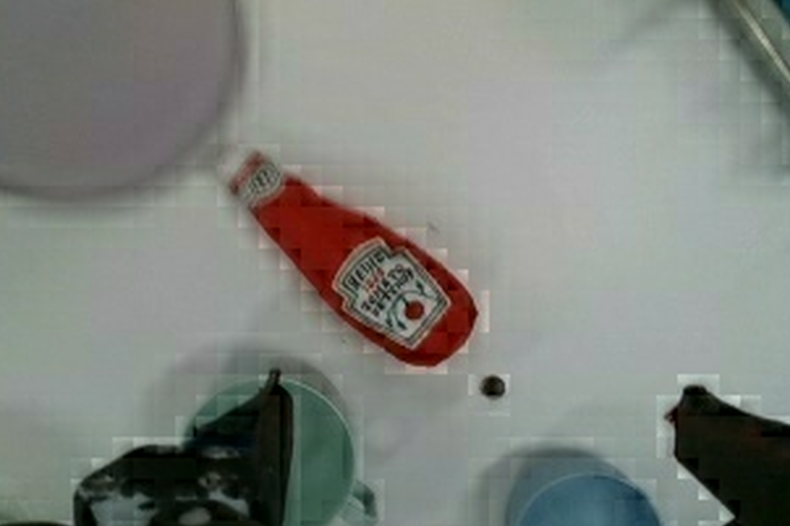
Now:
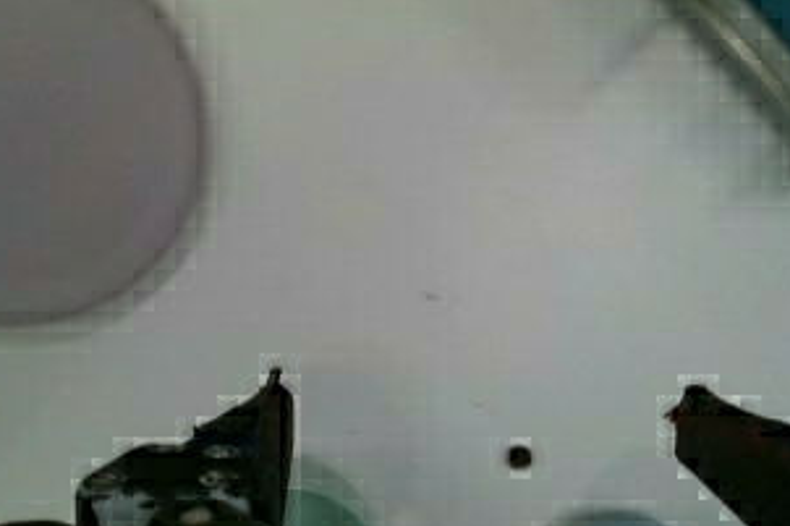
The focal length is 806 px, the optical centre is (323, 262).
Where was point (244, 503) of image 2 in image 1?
on the gripper
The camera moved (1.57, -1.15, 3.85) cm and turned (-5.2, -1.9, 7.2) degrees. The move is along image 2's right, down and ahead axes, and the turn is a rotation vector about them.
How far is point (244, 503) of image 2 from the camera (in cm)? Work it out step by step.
Match in image 1: it moves with the camera, so can't triangulate
Depth by eye ≈ 11.0 cm
